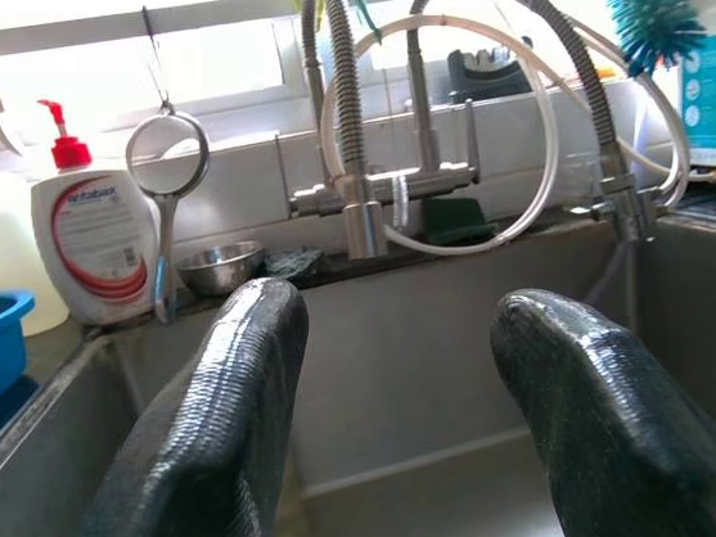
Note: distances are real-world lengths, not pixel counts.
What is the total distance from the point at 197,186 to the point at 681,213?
18.38 inches

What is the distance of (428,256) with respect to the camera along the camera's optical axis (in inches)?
19.58

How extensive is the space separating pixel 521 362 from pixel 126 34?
525 millimetres

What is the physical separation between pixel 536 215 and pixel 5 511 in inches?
18.65

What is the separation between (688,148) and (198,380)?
48.7 cm

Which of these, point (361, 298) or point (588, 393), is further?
point (361, 298)

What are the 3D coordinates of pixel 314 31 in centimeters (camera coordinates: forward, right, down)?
(45.8, -3.8, -21.1)

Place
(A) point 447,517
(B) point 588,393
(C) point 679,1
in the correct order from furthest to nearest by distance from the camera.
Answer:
(A) point 447,517, (C) point 679,1, (B) point 588,393

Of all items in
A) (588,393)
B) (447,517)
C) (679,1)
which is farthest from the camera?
(447,517)

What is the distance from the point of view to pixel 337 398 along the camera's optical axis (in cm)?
52.5

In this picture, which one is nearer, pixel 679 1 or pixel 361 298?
pixel 679 1

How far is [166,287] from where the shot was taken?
1.556 ft

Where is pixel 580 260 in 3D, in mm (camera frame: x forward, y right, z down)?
(532, 235, -9)

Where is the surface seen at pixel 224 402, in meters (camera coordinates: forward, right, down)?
(0.061, -0.016, 0.016)

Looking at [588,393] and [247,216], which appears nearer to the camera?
[588,393]

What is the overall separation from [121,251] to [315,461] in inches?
11.23

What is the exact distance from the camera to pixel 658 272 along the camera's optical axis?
19.81 inches

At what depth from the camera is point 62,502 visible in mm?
325

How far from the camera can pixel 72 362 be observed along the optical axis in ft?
1.311

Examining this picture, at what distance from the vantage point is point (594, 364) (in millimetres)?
67

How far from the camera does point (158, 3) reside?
1.599ft

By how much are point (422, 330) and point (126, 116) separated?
360 mm

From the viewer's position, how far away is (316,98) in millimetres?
475
